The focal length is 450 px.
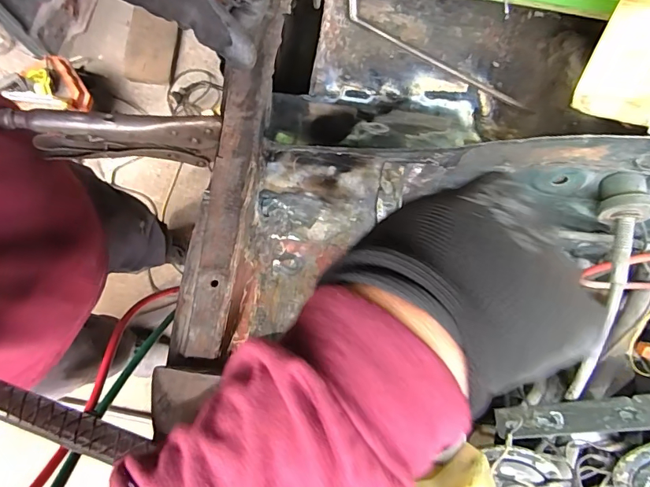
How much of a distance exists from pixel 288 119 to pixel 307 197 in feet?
0.320

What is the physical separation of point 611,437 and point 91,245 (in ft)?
1.913

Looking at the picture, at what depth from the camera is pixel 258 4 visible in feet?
1.105

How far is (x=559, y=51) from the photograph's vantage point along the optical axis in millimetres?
473

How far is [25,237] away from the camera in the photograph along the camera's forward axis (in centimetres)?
33.1

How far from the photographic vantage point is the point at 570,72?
461 mm

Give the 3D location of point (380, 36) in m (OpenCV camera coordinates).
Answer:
(0.057, -0.223, 0.491)

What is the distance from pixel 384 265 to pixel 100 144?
326mm

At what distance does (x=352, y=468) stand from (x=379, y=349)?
3.8 cm

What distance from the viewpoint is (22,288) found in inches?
13.29

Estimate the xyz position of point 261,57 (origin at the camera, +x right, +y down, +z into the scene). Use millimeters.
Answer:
(-52, -148, 356)

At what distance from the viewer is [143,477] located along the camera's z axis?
0.142 m

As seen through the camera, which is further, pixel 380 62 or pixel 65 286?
pixel 380 62

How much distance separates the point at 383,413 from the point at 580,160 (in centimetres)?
35.1

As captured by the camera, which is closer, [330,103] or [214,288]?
[214,288]

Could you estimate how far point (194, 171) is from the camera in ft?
4.571

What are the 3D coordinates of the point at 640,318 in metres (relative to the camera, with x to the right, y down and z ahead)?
(0.360, 0.086, 0.543)

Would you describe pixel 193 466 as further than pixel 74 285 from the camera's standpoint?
No

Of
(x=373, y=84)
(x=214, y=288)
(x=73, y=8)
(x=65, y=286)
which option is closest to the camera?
(x=214, y=288)

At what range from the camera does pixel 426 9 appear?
0.497 meters

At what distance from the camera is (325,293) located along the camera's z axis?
17.0 cm

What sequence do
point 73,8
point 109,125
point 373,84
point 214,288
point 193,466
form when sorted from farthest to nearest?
1. point 73,8
2. point 373,84
3. point 109,125
4. point 214,288
5. point 193,466

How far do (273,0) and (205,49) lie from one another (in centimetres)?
126.0
